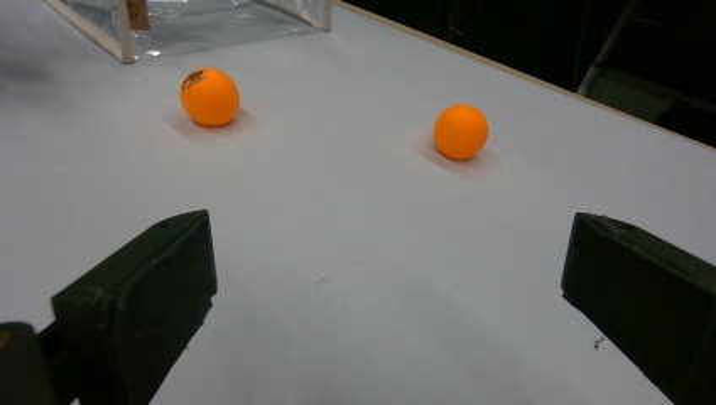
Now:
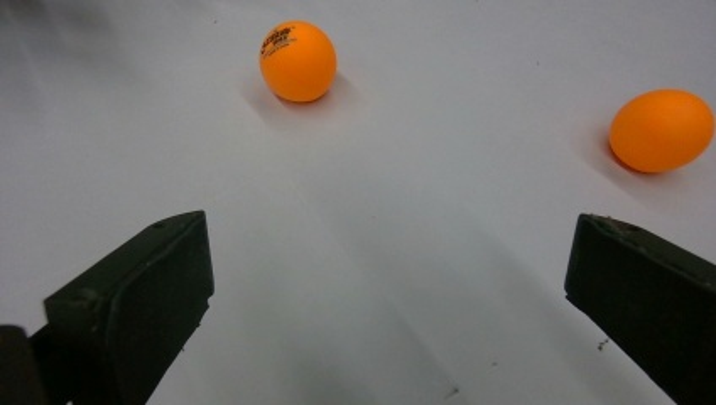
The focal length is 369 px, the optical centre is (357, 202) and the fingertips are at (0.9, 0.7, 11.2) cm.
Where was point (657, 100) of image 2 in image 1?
[456, 112]
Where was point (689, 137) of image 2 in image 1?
[477, 133]
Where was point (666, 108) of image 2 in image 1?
[461, 116]
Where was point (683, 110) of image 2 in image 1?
[470, 116]
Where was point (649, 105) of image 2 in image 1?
[452, 115]
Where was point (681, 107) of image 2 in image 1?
[469, 114]
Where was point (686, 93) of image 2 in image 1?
[470, 106]
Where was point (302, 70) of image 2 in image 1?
[213, 98]
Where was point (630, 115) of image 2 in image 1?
[443, 123]
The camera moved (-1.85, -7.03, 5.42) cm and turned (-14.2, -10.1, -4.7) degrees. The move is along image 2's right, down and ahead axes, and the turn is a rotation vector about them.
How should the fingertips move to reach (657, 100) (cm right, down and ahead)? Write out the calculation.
Same point in image 1: (456, 112)
Lens distortion: small
With the camera's turn undone = (456, 112) rotated by (14.2, 10.1, 4.7) degrees = (557, 9)
Disparity in x = 557 − 657 = -100 px
Pixels from centre = 557 − 357 = 200 px
Depth = (focal length × move right − pixels from centre × move ahead) / disparity = (369 × (-1.85) − 200 × 5.42) / (-100) = (-682.65 − 1084) / (-100) = -1766.65 / (-100) = 17.7 cm
Right of the camera ≈ 14.6 cm
Down from the camera ≈ -4.9 cm
From the fingertips = (right, down, depth) − fingertips = (14.6, -4.9, 17.7) − (0.9, 0.7, 11.2) = (13.7, -5.6, 6.5) cm
Between the fingers? no
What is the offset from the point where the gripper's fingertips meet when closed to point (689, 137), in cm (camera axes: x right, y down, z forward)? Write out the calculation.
Same point in image 1: (477, 133)
Lens distortion: small
With the camera's turn undone = (477, 133) rotated by (14.2, 10.1, 4.7) degrees = (579, 36)
Disparity in x = 579 − 689 = -110 px
Pixels from centre = 579 − 357 = 222 px
Depth = (focal length × move right − pixels from centre × move ahead) / disparity = (369 × (-1.85) − 222 × 5.42) / (-110) = (-682.65 − 1203.24) / (-110) = -1885.89 / (-110) = 17.1 cm
Right of the camera ≈ 15.6 cm
Down from the camera ≈ -3.0 cm
From the fingertips = (right, down, depth) − fingertips = (15.6, -3.0, 17.1) − (0.9, 0.7, 11.2) = (14.7, -3.7, 5.9) cm
Between the fingers? no
